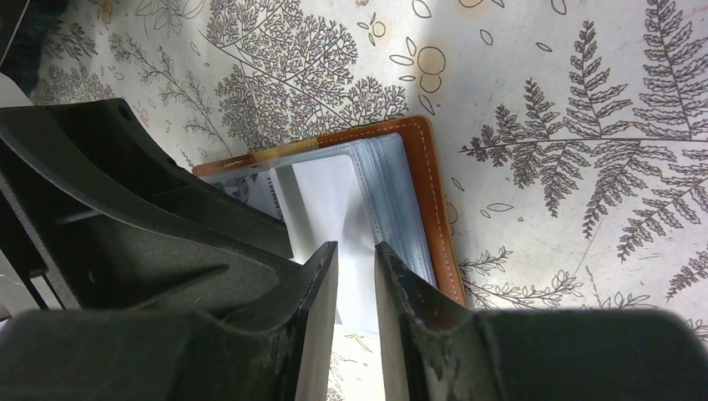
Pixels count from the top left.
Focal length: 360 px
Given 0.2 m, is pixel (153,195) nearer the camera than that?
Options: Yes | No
Yes

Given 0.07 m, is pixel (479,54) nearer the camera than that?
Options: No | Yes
No

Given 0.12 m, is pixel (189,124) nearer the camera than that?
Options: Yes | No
No

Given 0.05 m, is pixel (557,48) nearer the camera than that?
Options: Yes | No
No

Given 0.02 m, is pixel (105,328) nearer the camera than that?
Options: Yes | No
No

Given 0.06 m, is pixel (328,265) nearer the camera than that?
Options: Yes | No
No

